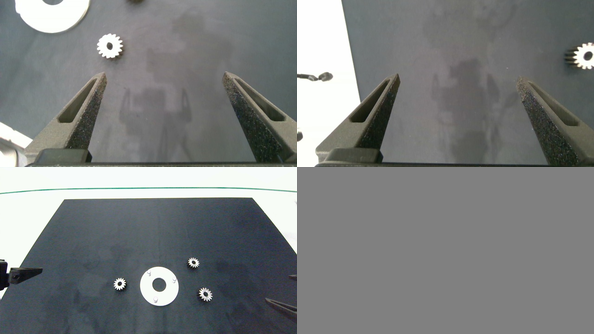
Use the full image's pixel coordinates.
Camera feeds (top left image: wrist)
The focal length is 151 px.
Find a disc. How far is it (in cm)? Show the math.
Location: (69, 16)
Edge pixels: (21, 16), (83, 16)
Apparent size = 83 - 21 = 62 px
Actual size: about 11.7 cm
Depth = focal length * actual size / apparent size = 151 * 11.7 / 62 = 28.5 cm
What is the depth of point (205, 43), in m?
0.28
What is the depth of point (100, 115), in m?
0.29
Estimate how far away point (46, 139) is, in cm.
6.7
